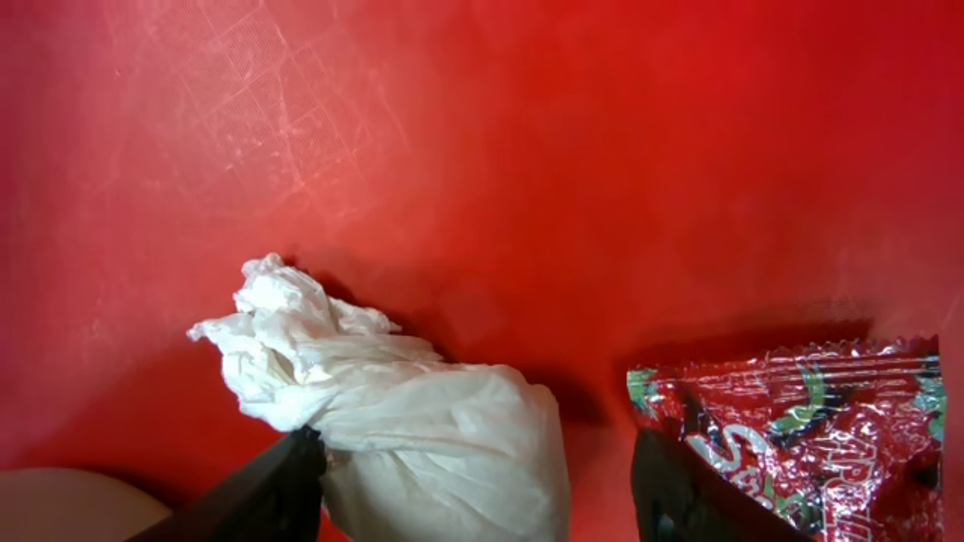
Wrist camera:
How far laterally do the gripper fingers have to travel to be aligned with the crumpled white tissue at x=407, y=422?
Left 1.3 cm.
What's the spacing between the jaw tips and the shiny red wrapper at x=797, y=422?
6.3 cm.
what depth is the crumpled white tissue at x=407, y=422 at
8.9 cm.
